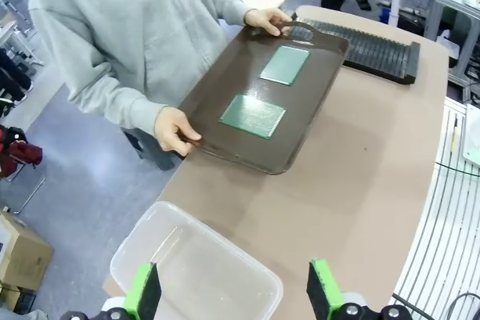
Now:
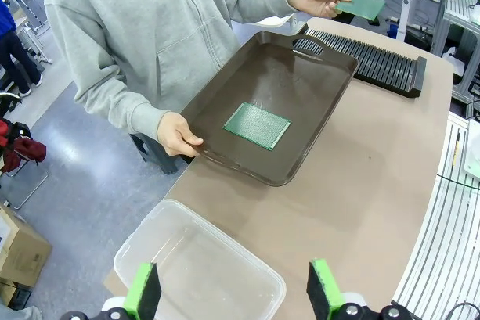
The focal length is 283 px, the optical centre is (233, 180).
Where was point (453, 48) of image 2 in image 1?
[447, 31]
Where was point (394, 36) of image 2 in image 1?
[386, 21]
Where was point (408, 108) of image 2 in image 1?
[403, 94]
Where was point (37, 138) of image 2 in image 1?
[32, 141]
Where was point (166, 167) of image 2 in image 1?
[162, 163]
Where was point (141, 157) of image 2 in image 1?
[137, 155]
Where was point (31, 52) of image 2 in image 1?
[22, 55]
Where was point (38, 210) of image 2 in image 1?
[38, 214]
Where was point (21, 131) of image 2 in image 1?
[16, 136]
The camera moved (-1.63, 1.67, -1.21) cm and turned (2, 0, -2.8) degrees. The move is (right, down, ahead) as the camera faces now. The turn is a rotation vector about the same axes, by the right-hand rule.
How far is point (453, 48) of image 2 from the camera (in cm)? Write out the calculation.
Match in image 1: (447, 31)
Lens distortion: too large to triangulate
Depth ≈ 139.9 cm
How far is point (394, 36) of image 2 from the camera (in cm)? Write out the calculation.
Match in image 1: (386, 21)
Lens distortion: too large to triangulate
Depth ≈ 193.6 cm
